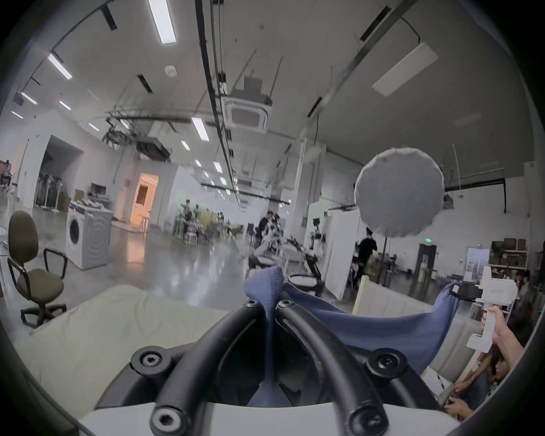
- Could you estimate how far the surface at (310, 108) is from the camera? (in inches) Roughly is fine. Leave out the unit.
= 181
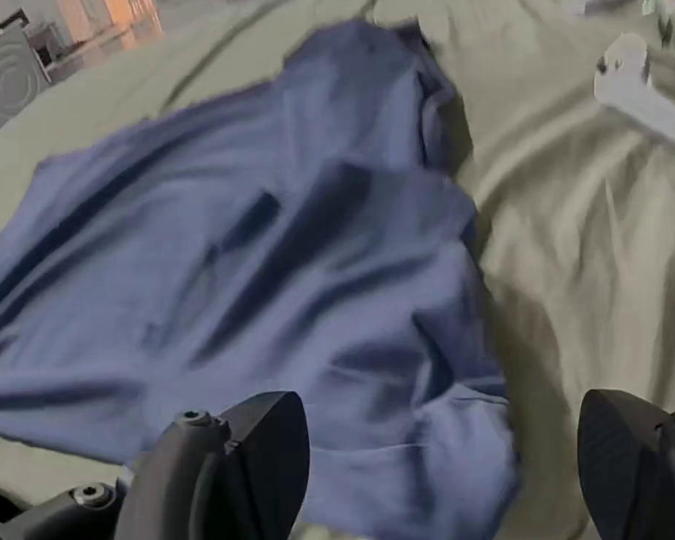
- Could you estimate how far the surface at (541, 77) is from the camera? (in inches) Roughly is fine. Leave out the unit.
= 13
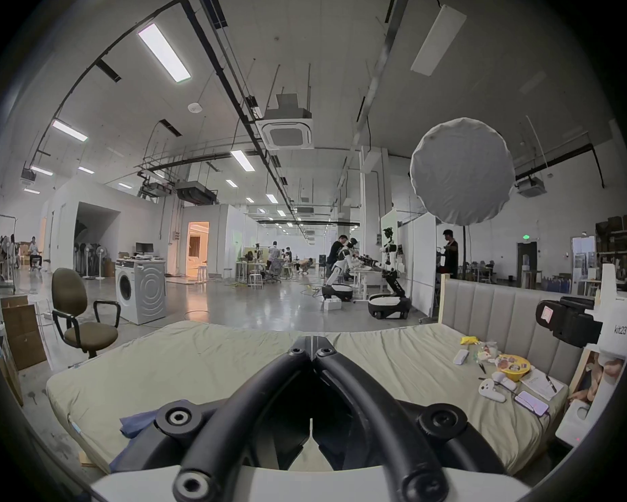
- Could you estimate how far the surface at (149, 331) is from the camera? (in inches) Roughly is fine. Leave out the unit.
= 64
